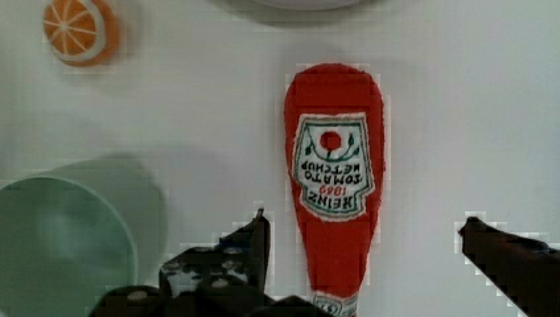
How far from the camera would you say the spot at (190, 16) is? (Unit: mm) A rough figure will do. Just the number. Answer: 324
How far from the camera would you say the Ketchup at (333, 185) is? (Unit: mm) A rough figure will do. Just the number. Answer: 279
What's the spatial distance between the spot at (299, 24) and the Ketchup at (333, 185)? (Unit: mm) A rough figure will do. Just the number. Answer: 131
How far does the camera sit from the spot at (299, 24)? (Unit: mm) A rough figure will do. Just the number. Answer: 320
Camera distance of the spot at (476, 172)? (Unit: mm) A rough figure will do. Just the number. Answer: 315
The spot at (387, 214) from the spot at (476, 172), distance? (Unit: mm) A rough figure will do. Just the number. Answer: 75
